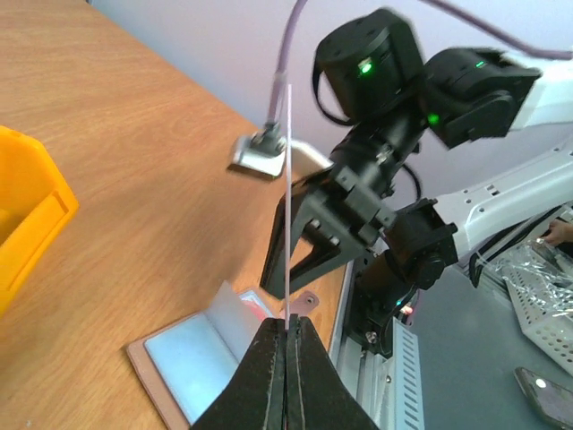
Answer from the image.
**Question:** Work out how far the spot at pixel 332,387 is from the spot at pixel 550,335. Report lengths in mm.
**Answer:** 781

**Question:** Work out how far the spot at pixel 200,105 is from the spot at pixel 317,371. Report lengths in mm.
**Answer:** 651

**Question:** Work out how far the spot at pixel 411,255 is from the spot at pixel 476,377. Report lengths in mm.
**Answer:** 245

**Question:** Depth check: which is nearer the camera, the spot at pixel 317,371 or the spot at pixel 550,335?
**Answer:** spot at pixel 317,371

